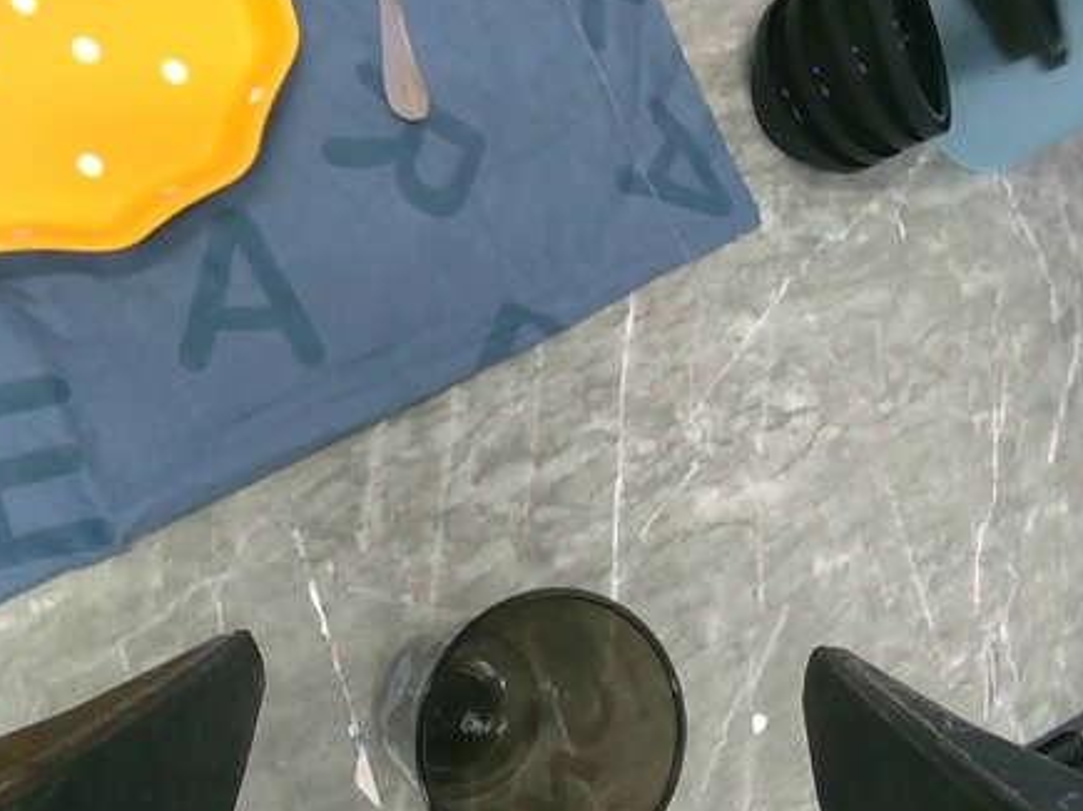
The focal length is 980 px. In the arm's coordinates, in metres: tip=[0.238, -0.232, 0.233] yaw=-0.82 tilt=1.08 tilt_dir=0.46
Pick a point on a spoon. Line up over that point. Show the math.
Spoon: at (402, 75)
Spot straight below the gripper: (255, 662)
Offset right in the image ≈ 0.040 m
Offset up in the image ≈ 0.226 m
Image right, in the arm's axes = (cos(yaw), sin(yaw)) = (cos(-0.82), sin(-0.82)) = (0.682, -0.731)
Image up, in the arm's axes = (-sin(yaw), cos(yaw)) = (0.731, 0.682)
Move = offset right × image right + offset up × image up = 0.040 × (0.682, -0.731) + 0.226 × (0.731, 0.682) = (0.192, 0.125) m
New position = tip + move = (0.238, -0.232) + (0.192, 0.125) = (0.430, -0.107) m
Length of the move = √(0.192² + 0.125²) = 0.229 m
Lined up before moving (within 0.02 m)? 0.229 ≥ 0.02, so no
